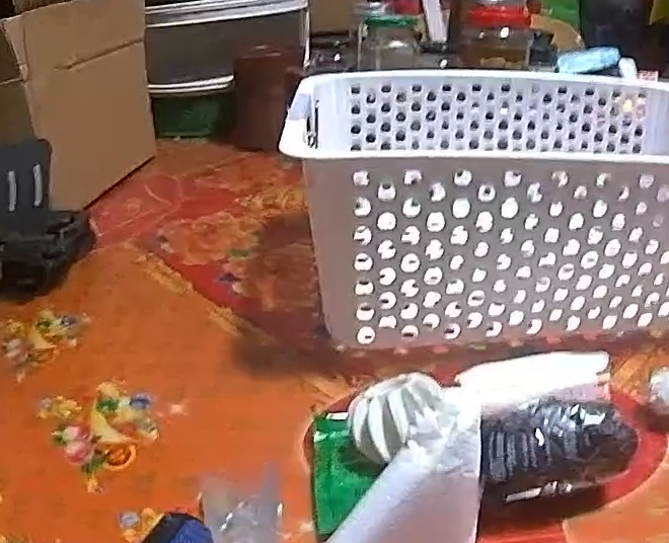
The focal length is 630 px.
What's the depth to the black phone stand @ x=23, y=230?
440 mm.
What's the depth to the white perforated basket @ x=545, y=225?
289 mm.
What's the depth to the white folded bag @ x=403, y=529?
199 mm.
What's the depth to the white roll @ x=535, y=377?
281 mm.
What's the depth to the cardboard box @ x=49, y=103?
507 mm.
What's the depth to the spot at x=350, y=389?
329 mm.
